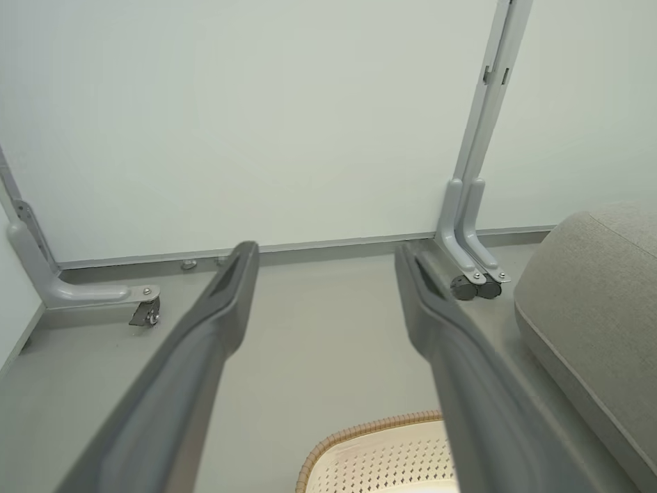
<question>What distance separates the surface at (19, 346) from the camera?</question>
<answer>The surface at (19, 346) appears at a camera distance of 55.3 cm.</answer>
<question>How far is it from the surface at (296, 452) over to the surface at (179, 49)?</question>
<answer>The estimated distance from the surface at (179, 49) to the surface at (296, 452) is 69.7 cm.</answer>
<question>Distance of the surface at (19, 276) relative to the surface at (376, 100)?</question>
<answer>The distance of the surface at (376, 100) from the surface at (19, 276) is about 74.8 cm.</answer>
